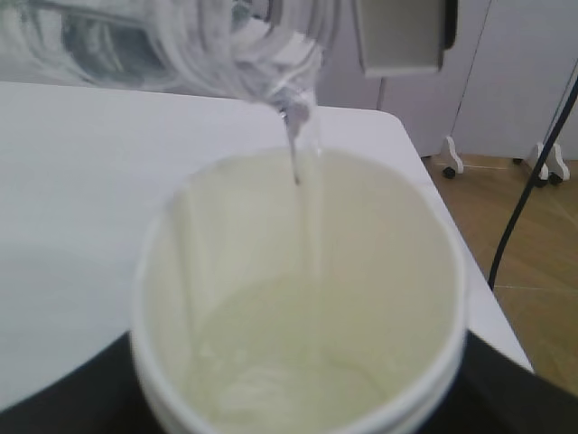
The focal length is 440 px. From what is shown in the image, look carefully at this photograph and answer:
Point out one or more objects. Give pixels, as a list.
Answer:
- cup [298,298]

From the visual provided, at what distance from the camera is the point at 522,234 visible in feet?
4.806

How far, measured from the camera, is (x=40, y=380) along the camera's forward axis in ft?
0.637

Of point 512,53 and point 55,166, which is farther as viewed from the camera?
point 512,53

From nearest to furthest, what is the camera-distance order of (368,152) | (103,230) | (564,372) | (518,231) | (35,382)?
(35,382), (103,230), (368,152), (564,372), (518,231)

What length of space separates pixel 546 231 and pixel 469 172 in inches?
16.04

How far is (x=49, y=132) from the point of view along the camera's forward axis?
0.391 meters

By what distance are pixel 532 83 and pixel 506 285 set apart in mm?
813

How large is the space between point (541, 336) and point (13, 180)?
1192 mm

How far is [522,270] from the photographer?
131.5 centimetres

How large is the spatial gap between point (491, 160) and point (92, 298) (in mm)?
1862

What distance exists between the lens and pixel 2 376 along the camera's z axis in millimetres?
193

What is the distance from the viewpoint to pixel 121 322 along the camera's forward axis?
8.85 inches

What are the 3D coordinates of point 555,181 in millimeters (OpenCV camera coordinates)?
(1029, -80, 1730)

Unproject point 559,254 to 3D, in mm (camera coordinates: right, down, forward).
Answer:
(839, 162, 1391)

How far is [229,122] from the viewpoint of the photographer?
0.439 metres

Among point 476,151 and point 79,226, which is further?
point 476,151

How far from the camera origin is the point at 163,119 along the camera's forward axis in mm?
434
